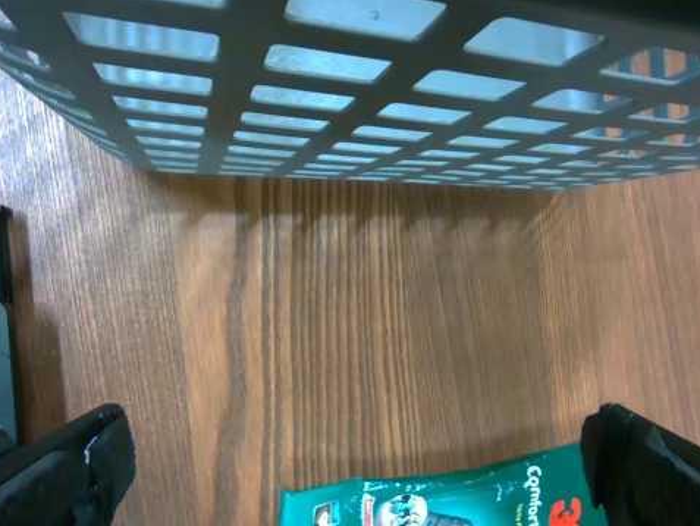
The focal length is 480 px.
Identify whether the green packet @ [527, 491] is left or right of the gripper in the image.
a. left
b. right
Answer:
b
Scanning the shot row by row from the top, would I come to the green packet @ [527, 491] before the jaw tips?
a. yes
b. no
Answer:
b
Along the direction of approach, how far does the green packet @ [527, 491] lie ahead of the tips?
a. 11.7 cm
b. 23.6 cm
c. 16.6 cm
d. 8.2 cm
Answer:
c
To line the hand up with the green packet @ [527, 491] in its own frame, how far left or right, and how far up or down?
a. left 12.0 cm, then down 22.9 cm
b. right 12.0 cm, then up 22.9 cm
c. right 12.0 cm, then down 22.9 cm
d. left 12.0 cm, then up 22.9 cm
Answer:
c
